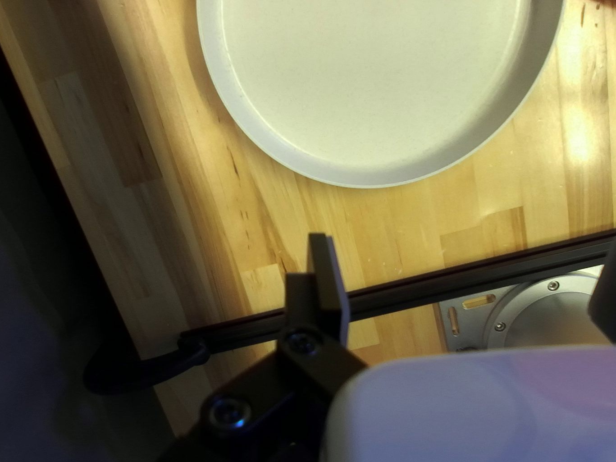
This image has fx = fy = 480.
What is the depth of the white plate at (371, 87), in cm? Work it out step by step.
Actual span ≈ 22.5 cm
Opposite edges: (219, 93), (527, 93)
Span in pixels = 527 - 219 = 308 px
Distance = focal length * actual span / span in pixels = 480 * 22.5 / 308 = 35.1 cm
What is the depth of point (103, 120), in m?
0.38
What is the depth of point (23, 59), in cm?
36.6
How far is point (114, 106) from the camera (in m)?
0.38
